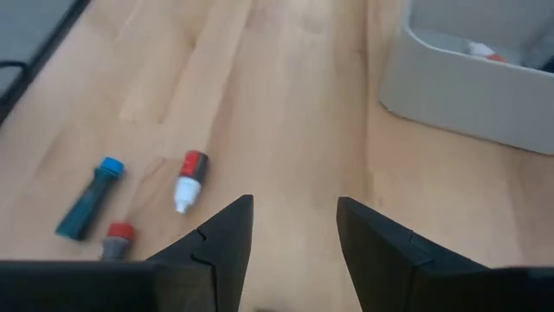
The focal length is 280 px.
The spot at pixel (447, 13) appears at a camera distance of 285 millimetres.
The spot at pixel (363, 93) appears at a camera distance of 272 millimetres.
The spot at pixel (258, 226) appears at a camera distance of 213 millimetres.
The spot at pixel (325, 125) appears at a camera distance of 255 millimetres.
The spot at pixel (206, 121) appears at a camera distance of 258 millimetres.
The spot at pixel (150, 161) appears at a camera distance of 240 millimetres.
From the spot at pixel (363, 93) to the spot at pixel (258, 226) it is 162 millimetres.
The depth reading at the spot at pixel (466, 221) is 213 millimetres.
